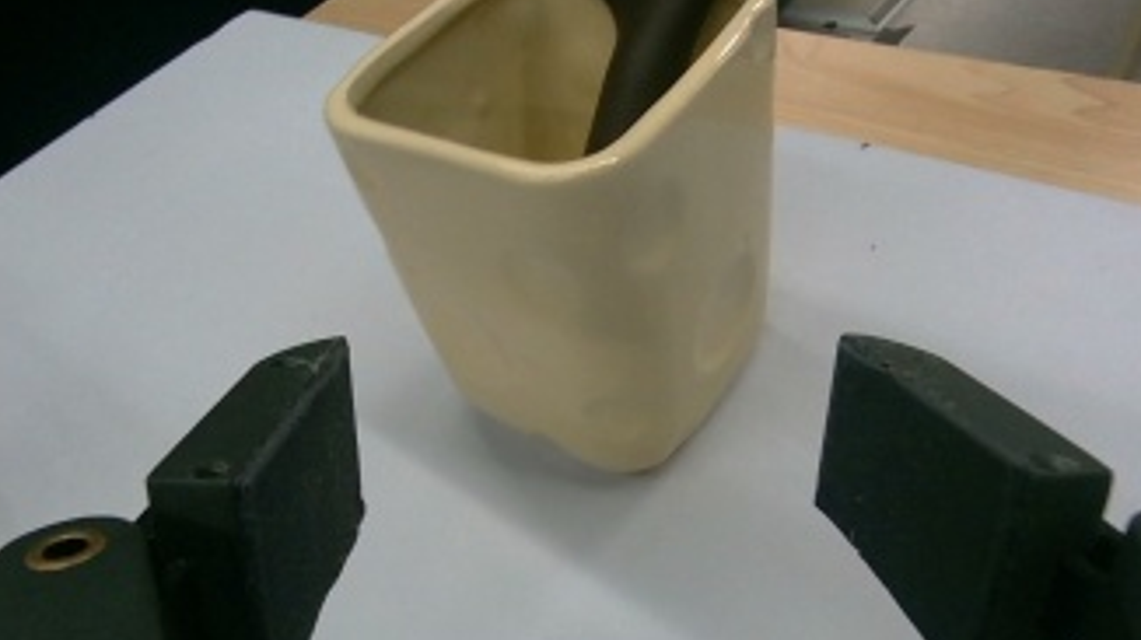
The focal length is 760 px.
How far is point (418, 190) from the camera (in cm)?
16.3
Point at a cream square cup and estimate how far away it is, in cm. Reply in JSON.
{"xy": [582, 260], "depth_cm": 15.2}
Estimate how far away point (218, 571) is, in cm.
7.3
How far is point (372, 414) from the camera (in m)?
0.261
